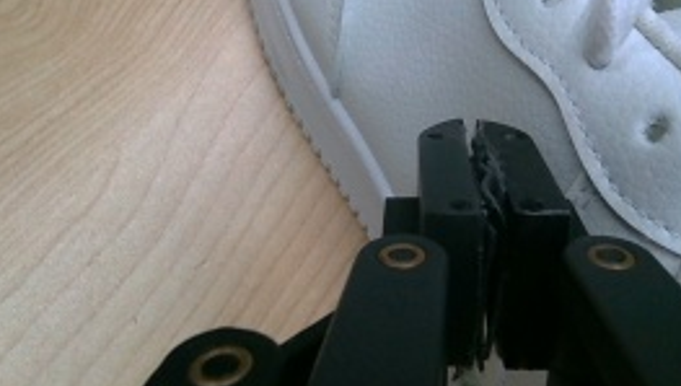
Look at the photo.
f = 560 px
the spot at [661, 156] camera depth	8 cm
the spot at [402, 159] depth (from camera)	13 cm
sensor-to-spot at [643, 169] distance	9 cm
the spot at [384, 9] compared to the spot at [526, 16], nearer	The spot at [526, 16]
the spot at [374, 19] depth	14 cm
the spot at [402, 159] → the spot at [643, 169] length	6 cm
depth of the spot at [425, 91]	12 cm
